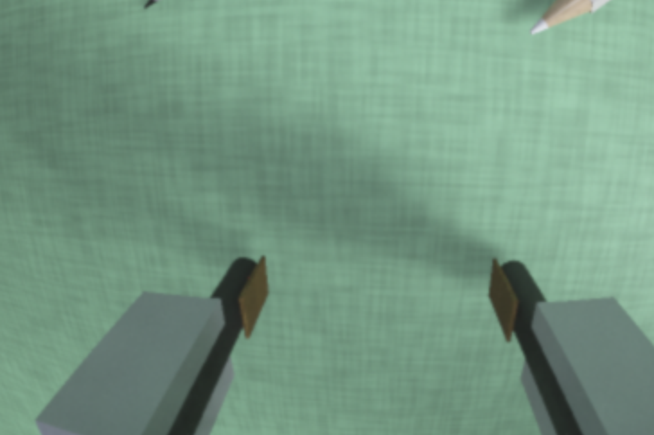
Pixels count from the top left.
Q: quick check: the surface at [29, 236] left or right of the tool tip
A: From what I can see, left.
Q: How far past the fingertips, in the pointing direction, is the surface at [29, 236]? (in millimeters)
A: 9 millimeters in the pointing direction.
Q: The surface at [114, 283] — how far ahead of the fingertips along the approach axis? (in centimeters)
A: Around 0.7 centimeters forward.
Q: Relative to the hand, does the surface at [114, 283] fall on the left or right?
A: I'm going with left.
